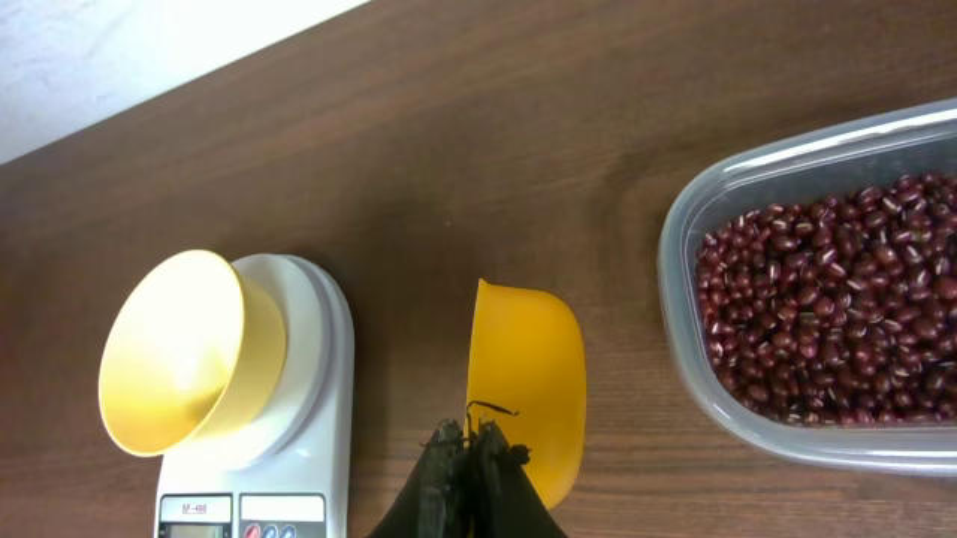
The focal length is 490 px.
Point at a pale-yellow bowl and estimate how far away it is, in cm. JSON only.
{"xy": [195, 353], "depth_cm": 32.9}
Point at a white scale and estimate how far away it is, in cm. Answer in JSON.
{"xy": [254, 483], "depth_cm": 29.9}
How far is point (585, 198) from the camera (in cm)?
29.8
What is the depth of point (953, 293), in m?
0.176
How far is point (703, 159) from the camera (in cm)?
27.5
